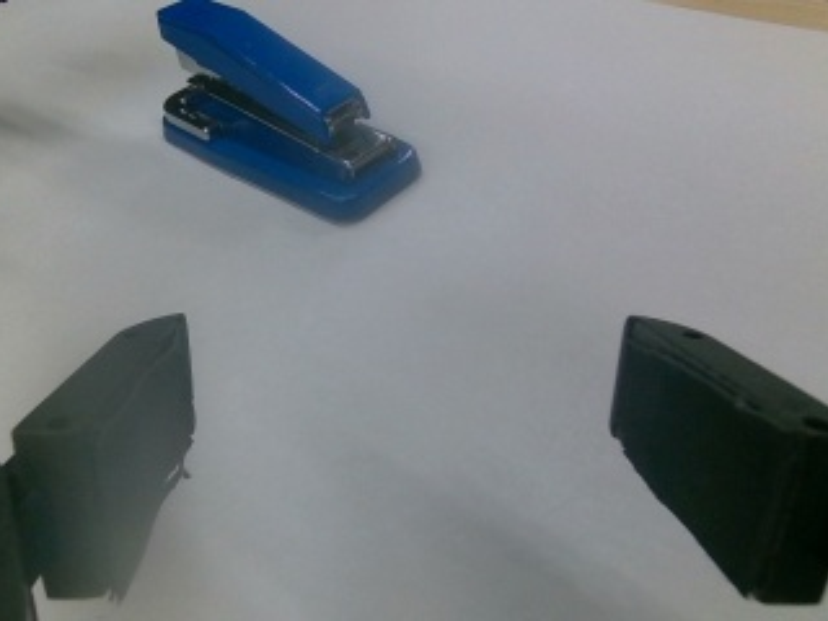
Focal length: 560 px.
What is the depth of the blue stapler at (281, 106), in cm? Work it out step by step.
Actual span ≈ 5.5 cm
Edge pixels: (246, 177), (307, 55)
Apparent span = √((307 − 246)² + (177 − 55)²) = 136 px
Distance from the camera = focal length × actual span / apparent span = 560 × 5.5 / 136 = 22.6 cm
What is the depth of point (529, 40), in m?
0.311
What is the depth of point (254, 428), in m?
0.160
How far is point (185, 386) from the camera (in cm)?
8.9
